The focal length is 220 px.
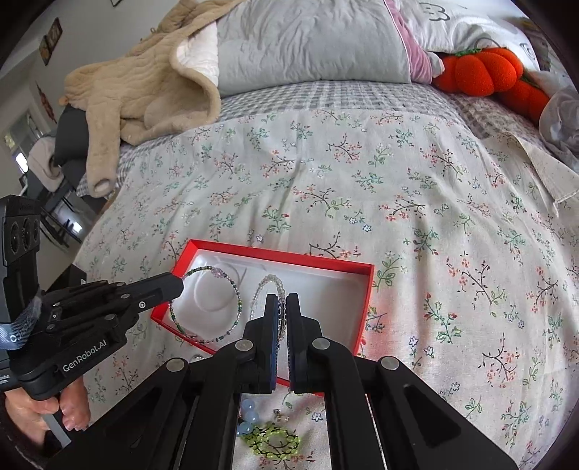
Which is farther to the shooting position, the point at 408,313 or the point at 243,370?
the point at 408,313

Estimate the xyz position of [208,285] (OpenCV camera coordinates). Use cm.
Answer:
(-7.2, 4.0, 20.4)

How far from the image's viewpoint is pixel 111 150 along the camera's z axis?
2.108 feet

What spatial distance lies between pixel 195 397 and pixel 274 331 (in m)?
0.043

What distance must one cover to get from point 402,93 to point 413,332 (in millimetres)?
515

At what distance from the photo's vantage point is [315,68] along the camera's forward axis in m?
0.464

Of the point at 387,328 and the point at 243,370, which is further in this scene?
the point at 387,328

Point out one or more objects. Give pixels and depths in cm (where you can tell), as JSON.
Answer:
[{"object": "beige blanket", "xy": [145, 83], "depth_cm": 61.4}, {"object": "blue bead bracelet", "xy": [248, 421]}, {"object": "clear beaded bracelet", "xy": [261, 284]}]

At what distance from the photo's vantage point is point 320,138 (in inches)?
13.20

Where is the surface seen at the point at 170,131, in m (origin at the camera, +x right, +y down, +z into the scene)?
(-0.297, -0.301, 0.480)

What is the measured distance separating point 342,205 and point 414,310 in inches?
5.61

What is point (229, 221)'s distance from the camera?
0.294 m

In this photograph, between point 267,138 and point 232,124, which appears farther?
point 232,124

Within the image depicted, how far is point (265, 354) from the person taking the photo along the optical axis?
0.075 metres

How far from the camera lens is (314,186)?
11.73 inches

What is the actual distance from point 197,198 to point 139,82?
2.611 feet

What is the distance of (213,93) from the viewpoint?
41.2 centimetres

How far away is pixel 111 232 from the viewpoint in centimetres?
38.9
